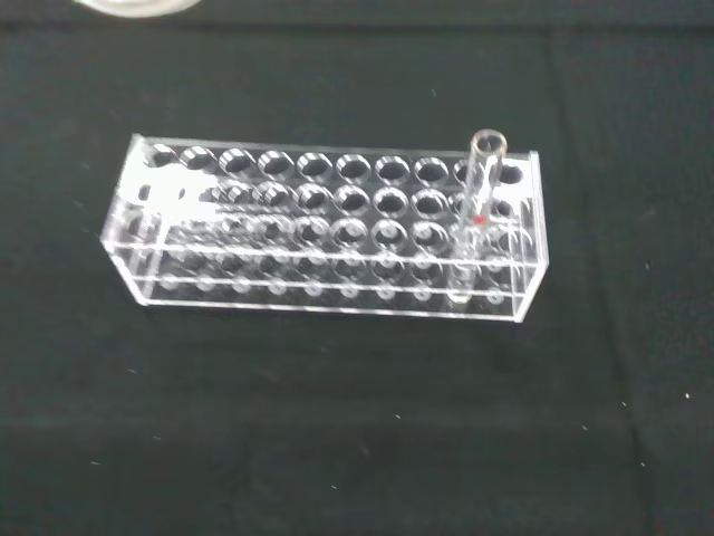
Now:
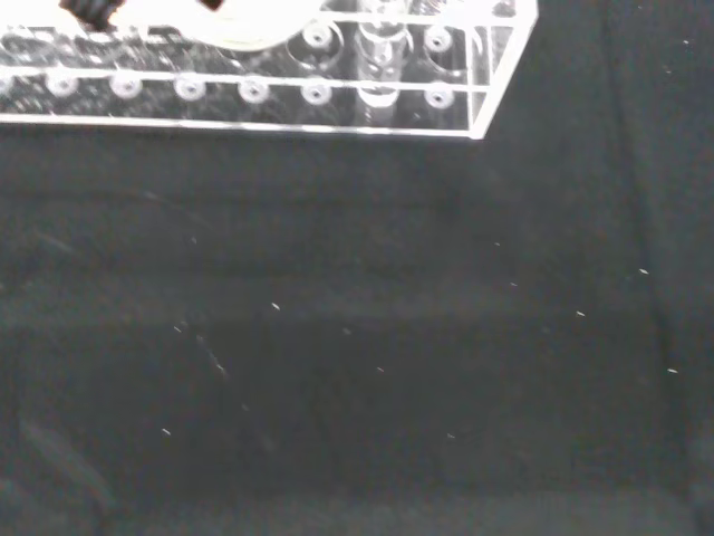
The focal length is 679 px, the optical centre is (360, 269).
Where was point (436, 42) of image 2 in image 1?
[493, 266]
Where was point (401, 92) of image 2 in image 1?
[472, 295]
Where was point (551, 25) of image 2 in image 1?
[559, 255]
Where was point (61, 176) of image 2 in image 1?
[276, 338]
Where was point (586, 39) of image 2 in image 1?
[581, 263]
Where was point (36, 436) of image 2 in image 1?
[263, 486]
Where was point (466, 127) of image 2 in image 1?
[511, 315]
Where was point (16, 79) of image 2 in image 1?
[252, 286]
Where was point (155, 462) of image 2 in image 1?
[331, 505]
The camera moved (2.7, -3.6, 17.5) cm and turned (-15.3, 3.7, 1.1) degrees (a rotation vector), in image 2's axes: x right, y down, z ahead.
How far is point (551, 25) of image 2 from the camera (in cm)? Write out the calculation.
Match in image 1: (559, 255)
Lens distortion: small
With the camera's turn undone = (559, 255) rotated by (15.3, -3.7, -1.1) degrees = (517, 66)
Disparity in y = 66 - 25 = 41 px
Pixels from centre = 66 - 269 = -203 px
Depth = (focal length * move down - pixels from centre * move ahead) / disparity = (679 * (-3.6) - (-203) * 17.5) / 41 = (-2444.4 - (-3552.5)) / 41 = 1108.1 / 41 = 27.0 cm
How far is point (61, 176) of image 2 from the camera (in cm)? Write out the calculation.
Match in image 1: (276, 338)
Lens distortion: small
With the camera's turn undone = (276, 338) rotated by (15.3, -3.7, -1.1) degrees = (230, 157)
Disparity in x = 230 - 61 = 169 px
Pixels from centre = 230 - 360 = -130 px
Depth = (focal length * move right - pixels from centre * move ahead) / disparity = (679 * 2.7 - (-130) * 17.5) / 169 = (1833.3 - (-2275)) / 169 = 4108.3 / 169 = 24.3 cm
